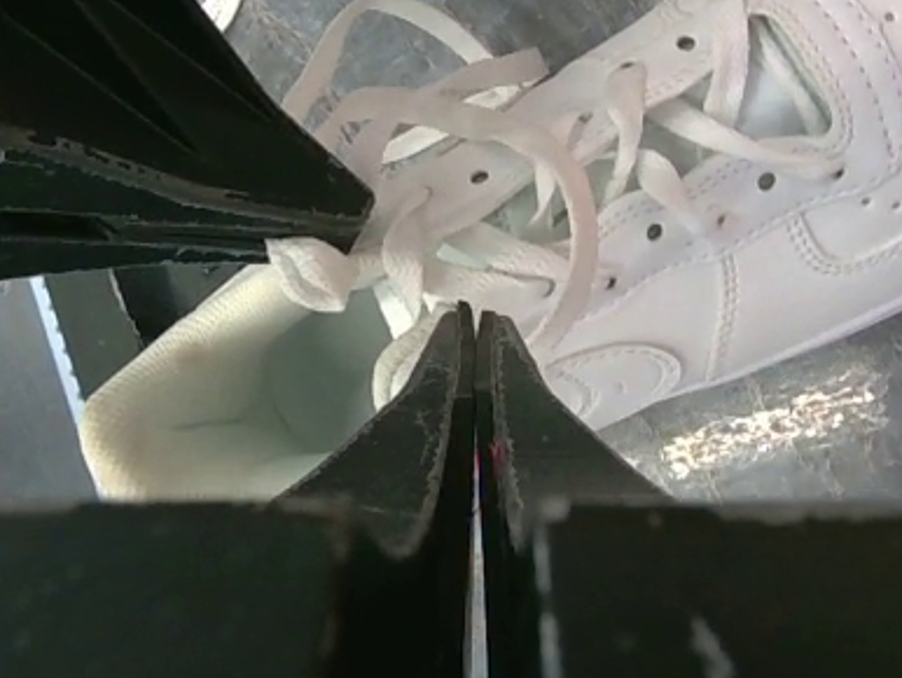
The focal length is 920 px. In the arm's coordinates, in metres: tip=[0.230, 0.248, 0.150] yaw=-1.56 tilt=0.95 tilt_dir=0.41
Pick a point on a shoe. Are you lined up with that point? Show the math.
Shoe: at (886, 85)
Going straight down, the gripper lands at: (602, 303)
Offset right in the image ~ 0.054 m
Offset up in the image ~ 0.045 m
Image right, in the arm's axes = (cos(yaw), sin(yaw)) = (cos(-1.56), sin(-1.56)) = (0.011, -1.000)
Image up, in the arm's axes = (-sin(yaw), cos(yaw)) = (1.000, 0.011)
Move = offset right * image right + offset up * image up = 0.054 * (0.011, -1.000) + 0.045 * (1.000, 0.011) = (0.046, -0.054) m
Target = tip + move = (0.230, 0.248) + (0.046, -0.054) = (0.276, 0.194) m
Distance to move = sqrt(0.046**2 + (-0.054)**2) = 0.071 m
Lined up (within 0.02 m)? 0.071 >= 0.02, so no
